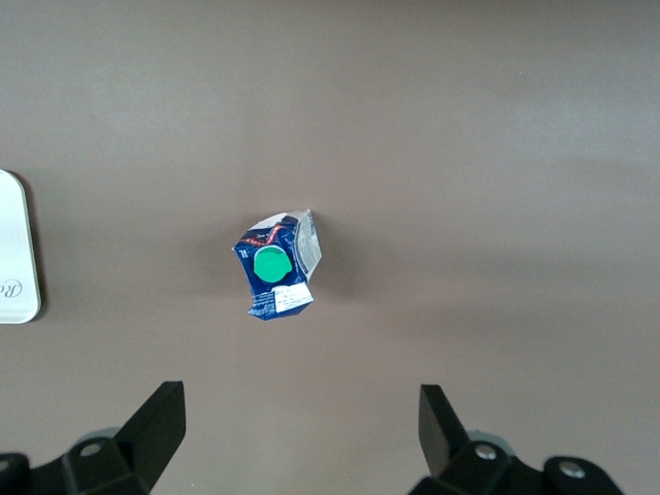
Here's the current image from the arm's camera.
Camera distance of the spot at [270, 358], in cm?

59 cm

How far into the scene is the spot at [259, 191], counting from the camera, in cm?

54 cm

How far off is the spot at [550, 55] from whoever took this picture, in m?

0.50 m

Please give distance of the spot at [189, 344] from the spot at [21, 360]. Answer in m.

0.26 m

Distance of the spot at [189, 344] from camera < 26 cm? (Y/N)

N

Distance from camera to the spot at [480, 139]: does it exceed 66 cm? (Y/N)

N

